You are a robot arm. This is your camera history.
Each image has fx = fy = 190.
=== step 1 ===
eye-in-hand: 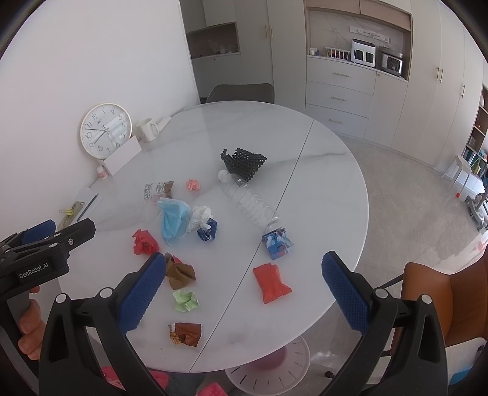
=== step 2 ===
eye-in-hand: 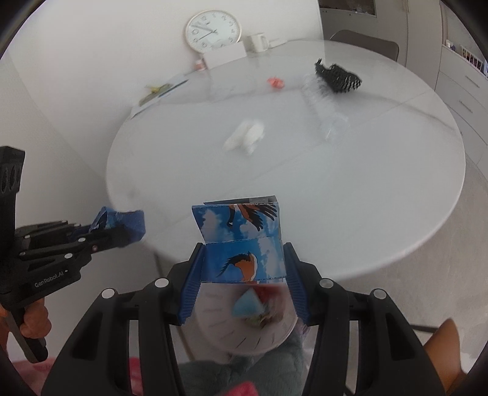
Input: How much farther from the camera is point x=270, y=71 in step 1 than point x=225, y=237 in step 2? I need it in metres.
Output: 1.661 metres.
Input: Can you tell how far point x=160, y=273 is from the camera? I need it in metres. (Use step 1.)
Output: Roughly 0.100 metres.
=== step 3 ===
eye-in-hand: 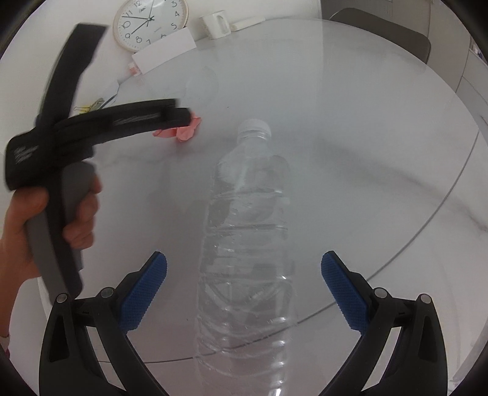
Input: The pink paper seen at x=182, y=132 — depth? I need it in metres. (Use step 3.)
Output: Roughly 0.222 metres.
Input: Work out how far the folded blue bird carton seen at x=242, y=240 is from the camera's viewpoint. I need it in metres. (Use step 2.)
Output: Roughly 0.111 metres.
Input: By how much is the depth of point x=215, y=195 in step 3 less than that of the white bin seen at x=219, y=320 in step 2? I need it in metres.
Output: 0.274 metres.
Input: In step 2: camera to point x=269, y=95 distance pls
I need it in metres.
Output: Roughly 0.411 metres.
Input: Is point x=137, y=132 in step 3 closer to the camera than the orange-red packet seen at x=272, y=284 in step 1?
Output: Yes.
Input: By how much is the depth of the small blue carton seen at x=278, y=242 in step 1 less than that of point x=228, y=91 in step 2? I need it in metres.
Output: 0.102 metres.
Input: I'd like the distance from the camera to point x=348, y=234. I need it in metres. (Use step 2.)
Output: Roughly 0.203 metres.
